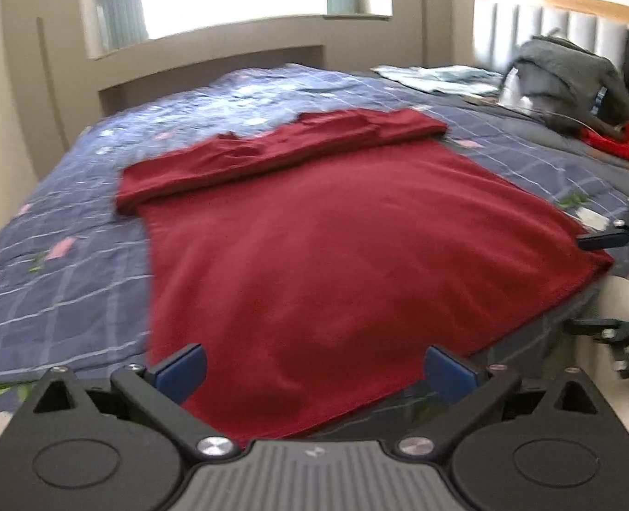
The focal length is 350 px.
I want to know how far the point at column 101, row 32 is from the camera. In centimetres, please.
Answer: Around 154.8 centimeters.
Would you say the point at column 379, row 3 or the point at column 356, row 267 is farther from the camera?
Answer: The point at column 379, row 3.
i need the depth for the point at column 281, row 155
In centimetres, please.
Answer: Around 42.6 centimeters.
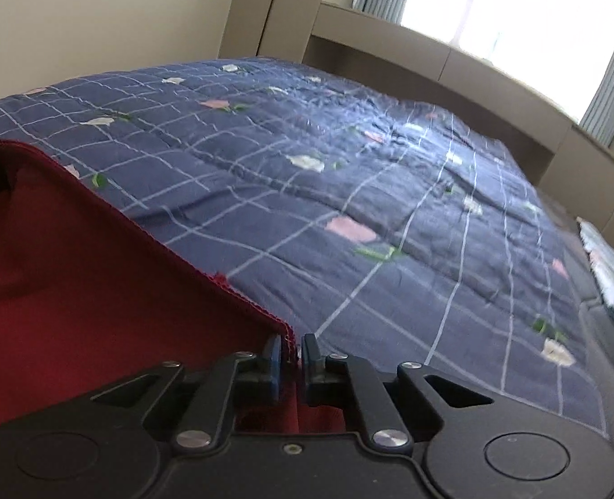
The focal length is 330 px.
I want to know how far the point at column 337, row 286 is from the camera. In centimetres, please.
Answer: Around 24.3 centimeters.
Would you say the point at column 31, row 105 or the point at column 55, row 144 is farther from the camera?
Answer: The point at column 31, row 105.
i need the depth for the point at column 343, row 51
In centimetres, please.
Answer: Around 174.1 centimeters.
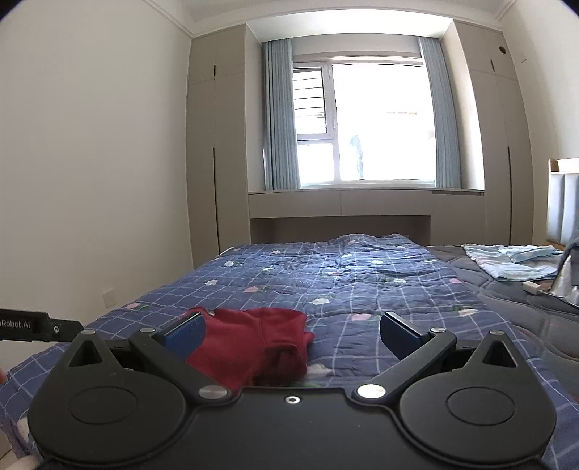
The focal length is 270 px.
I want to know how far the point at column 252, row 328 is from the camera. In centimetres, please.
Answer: Around 45.2 centimeters.
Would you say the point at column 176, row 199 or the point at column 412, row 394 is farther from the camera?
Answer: The point at column 176, row 199.
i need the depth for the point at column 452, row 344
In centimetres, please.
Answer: Around 7.7 centimeters.
